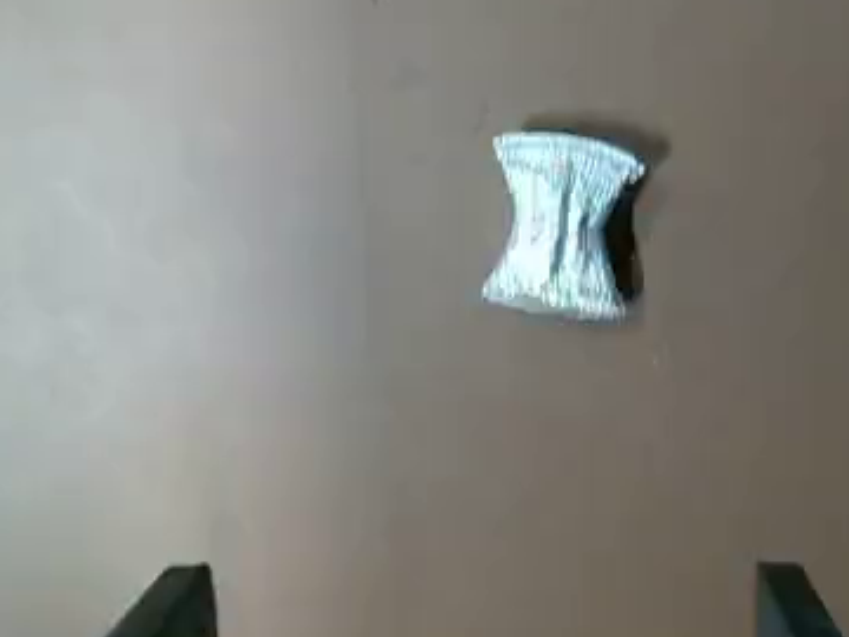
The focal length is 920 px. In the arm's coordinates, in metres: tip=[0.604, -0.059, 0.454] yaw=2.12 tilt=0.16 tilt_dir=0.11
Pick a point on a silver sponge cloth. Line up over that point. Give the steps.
Silver sponge cloth: pixel (569, 180)
Going straight down, the gripper lands at: (579, 163)
Gap right in the image: about -0.006 m
Gap up in the image: about -0.012 m
Image right, in the arm's axes = (cos(yaw), sin(yaw)) = (cos(2.12), sin(2.12)) = (-0.522, 0.853)
Image up, in the arm's axes = (-sin(yaw), cos(yaw)) = (-0.853, -0.522)
Move = gap right * image right + gap up * image up = -0.006 * (-0.522, 0.853) + (-0.012) * (-0.853, -0.522) = (0.013, 0.001) m
Target = tip + move = (0.604, -0.059) + (0.013, 0.001) = (0.617, -0.058) m
Distance to move = sqrt(0.013^2 + 0.001^2) = 0.013 m
Lined up before the move (within 0.02 m)? 0.013 < 0.02, so yes
